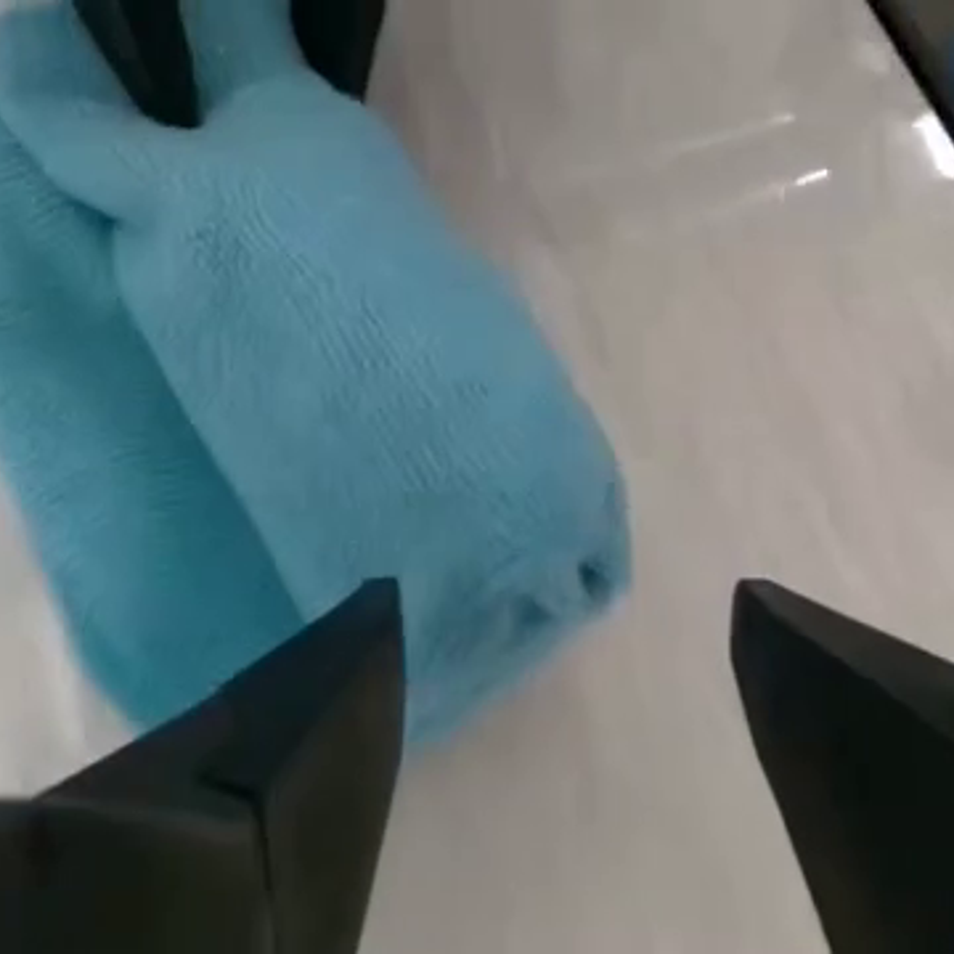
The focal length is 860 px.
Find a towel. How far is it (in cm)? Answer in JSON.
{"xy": [324, 433], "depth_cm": 12.9}
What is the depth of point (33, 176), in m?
0.145
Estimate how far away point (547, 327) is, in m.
0.183
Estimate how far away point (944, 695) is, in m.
0.073
